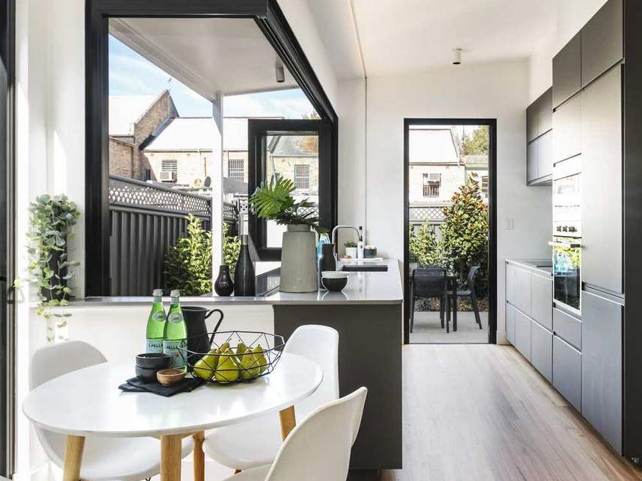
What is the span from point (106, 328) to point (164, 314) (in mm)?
881

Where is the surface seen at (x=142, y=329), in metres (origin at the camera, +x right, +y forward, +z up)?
(-0.80, 2.85, -0.40)

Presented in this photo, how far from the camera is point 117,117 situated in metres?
3.05

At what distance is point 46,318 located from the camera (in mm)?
2849

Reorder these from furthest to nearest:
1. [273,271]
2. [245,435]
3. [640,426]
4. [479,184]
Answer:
[479,184] → [273,271] → [640,426] → [245,435]

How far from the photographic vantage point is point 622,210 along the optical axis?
2.72 meters

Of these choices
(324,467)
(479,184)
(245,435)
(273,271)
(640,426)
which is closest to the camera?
(324,467)

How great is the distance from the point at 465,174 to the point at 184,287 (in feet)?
11.8

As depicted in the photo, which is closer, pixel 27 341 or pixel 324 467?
pixel 324 467

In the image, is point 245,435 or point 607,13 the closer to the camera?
point 245,435

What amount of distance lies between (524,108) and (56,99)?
444cm

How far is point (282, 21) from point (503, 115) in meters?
3.43

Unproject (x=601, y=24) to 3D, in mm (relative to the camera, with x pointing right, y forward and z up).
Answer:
(1488, 2943, 1151)

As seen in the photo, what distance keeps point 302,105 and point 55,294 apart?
3049 millimetres

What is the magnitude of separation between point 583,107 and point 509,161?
2571mm

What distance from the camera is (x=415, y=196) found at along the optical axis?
244 inches

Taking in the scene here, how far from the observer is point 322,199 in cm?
596

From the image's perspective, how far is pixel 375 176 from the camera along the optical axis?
239 inches

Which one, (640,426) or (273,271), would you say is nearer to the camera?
(640,426)

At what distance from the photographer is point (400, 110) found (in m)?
6.02

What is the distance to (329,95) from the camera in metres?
5.49

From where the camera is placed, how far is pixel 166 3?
112 inches

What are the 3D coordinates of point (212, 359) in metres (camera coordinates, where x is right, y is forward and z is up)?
(-0.31, 1.83, -0.35)
